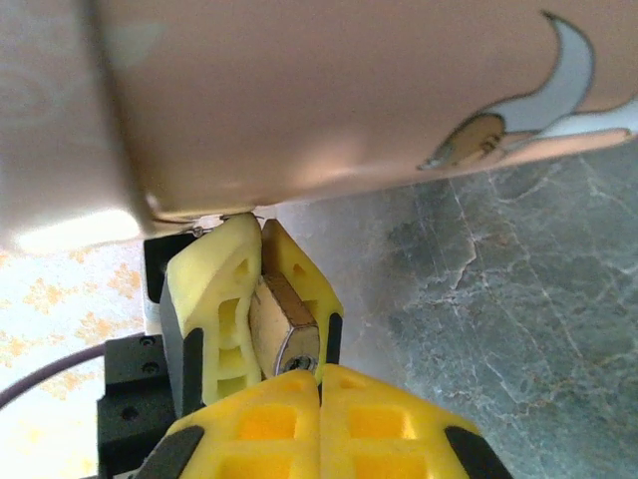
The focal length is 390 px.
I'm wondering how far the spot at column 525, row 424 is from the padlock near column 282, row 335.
~64 mm
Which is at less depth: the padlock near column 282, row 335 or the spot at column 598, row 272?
The spot at column 598, row 272 is the nearer one.
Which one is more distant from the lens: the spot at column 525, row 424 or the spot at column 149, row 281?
I'd go with the spot at column 149, row 281.
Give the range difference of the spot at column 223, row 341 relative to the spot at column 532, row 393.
Around 30 mm deeper.
